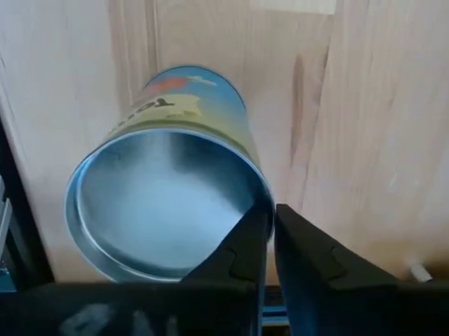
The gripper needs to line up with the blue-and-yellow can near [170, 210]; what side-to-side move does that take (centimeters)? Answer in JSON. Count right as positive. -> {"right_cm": -3.9}
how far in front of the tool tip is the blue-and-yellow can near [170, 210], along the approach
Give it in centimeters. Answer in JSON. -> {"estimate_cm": 0.6}
